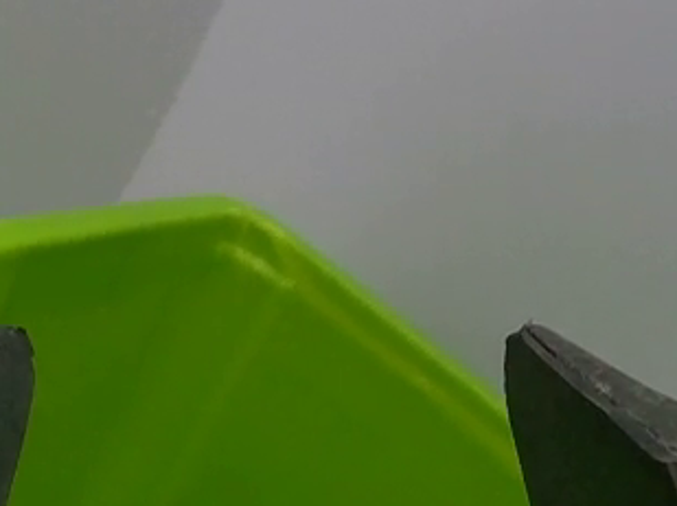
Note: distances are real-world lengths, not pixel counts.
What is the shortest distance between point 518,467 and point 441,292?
0.14 meters

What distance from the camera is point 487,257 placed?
0.53m

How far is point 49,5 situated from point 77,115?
9.8cm

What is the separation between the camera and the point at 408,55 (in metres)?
0.55

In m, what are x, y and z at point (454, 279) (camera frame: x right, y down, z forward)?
(0.072, 0.016, 0.541)

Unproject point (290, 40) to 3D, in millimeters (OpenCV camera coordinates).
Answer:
(-34, -148, 595)

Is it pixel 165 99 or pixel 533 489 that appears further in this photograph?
pixel 165 99

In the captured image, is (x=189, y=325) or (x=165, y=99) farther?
(x=165, y=99)

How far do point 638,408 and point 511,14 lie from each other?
1.454ft

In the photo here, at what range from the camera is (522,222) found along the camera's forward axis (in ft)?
1.70

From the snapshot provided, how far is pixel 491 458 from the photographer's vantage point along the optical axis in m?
0.44

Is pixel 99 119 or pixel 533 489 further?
pixel 99 119

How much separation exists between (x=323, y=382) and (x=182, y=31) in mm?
300

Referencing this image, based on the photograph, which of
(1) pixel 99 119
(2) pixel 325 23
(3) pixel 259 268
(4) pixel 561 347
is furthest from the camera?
(1) pixel 99 119

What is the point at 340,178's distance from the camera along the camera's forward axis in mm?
579

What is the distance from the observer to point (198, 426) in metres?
0.50

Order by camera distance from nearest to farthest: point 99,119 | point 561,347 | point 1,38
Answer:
point 561,347
point 1,38
point 99,119

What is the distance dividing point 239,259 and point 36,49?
0.691ft

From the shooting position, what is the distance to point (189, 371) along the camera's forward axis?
0.49 meters

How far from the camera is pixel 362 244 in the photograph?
1.881ft

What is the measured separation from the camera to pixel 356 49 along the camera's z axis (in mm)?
567

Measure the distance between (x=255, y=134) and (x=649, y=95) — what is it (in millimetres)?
270

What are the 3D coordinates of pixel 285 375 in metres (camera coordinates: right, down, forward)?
(-0.030, 0.069, 0.483)
